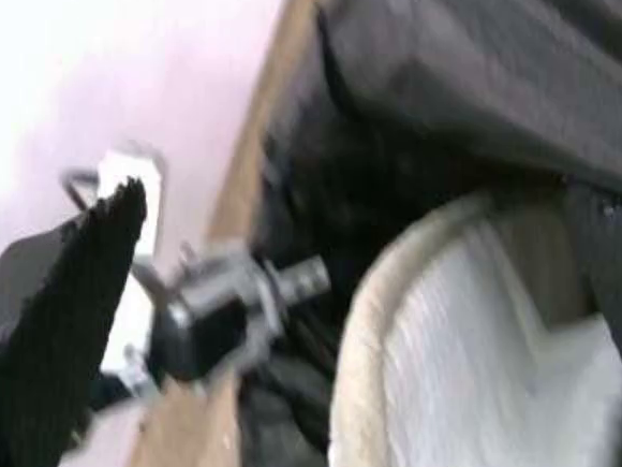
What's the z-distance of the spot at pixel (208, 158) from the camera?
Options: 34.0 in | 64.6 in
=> 34.0 in
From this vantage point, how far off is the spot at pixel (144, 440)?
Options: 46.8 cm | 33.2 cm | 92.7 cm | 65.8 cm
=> 92.7 cm
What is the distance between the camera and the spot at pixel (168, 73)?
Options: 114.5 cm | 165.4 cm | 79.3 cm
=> 79.3 cm
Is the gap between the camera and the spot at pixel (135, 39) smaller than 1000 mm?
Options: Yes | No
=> Yes
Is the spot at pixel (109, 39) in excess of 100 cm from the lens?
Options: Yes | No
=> No
